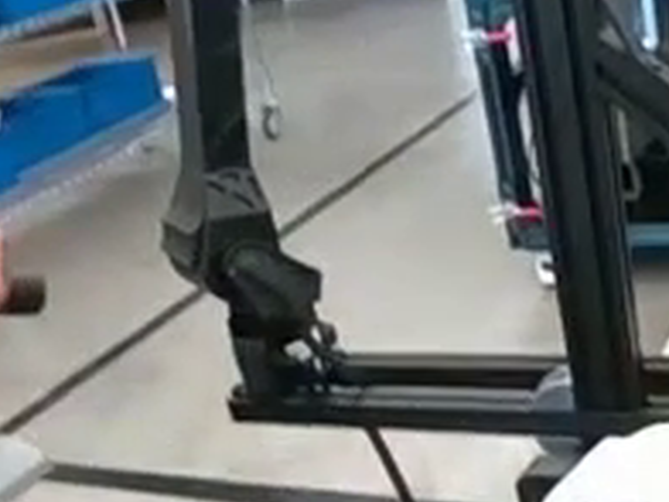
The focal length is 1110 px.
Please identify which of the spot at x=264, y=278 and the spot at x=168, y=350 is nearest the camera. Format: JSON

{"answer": "spot at x=264, y=278"}

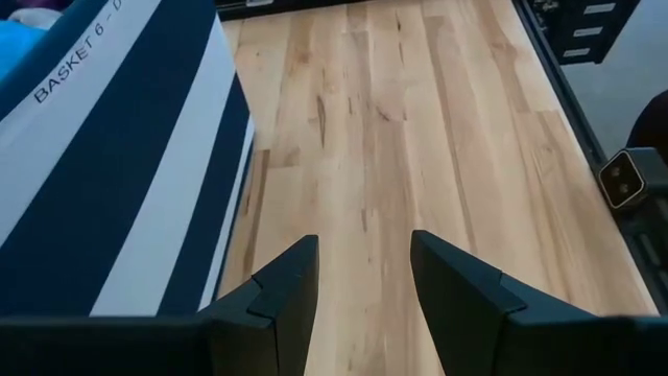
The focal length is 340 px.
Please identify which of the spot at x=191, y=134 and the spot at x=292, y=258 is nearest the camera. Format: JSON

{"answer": "spot at x=292, y=258"}

